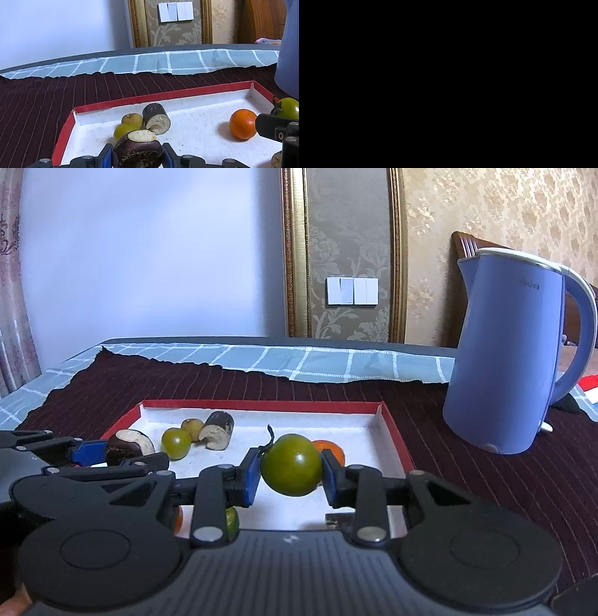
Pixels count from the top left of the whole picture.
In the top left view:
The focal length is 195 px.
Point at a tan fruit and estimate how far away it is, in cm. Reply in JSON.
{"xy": [132, 119], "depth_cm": 25.6}
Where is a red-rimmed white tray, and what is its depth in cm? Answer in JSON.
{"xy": [191, 91], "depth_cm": 29.4}
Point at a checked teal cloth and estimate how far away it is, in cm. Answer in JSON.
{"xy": [165, 63], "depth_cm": 48.8}
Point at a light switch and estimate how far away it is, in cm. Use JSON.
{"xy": [173, 12], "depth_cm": 79.8}
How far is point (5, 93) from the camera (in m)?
0.45
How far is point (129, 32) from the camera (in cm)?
85.6
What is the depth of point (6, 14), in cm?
71.2
